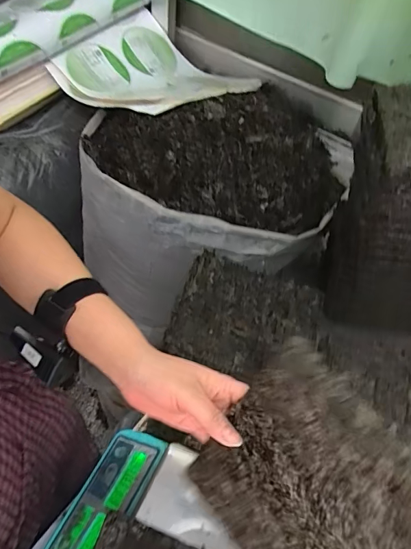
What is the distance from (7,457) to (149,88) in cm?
82.9

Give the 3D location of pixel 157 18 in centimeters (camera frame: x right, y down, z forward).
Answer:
(-12.0, -62.9, 105.8)

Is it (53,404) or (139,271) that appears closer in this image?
(53,404)

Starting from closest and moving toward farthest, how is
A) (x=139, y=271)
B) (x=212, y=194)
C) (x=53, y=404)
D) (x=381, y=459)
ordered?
(x=381, y=459), (x=53, y=404), (x=212, y=194), (x=139, y=271)

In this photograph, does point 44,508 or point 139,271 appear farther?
point 139,271

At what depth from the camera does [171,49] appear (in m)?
1.07

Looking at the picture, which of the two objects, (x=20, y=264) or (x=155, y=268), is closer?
(x=20, y=264)

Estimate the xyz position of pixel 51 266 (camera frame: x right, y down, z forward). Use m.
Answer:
(-0.152, -0.007, 0.411)

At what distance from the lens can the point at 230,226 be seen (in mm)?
743

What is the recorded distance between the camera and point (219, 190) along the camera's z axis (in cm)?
74.8

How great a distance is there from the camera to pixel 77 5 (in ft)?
3.07

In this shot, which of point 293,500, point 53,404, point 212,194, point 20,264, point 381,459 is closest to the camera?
point 381,459

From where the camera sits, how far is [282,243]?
30.79 inches

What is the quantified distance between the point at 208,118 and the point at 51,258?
18.77 inches

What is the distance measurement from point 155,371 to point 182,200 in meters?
0.45

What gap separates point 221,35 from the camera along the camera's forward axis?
1020 mm

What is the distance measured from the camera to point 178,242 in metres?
0.73

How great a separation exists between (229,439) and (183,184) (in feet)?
1.65

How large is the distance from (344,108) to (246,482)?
0.89 meters

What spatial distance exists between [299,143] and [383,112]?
24.3 cm

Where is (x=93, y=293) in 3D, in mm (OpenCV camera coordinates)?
(-107, 18, 400)

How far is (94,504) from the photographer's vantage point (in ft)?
1.67

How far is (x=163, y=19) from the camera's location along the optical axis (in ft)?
3.48
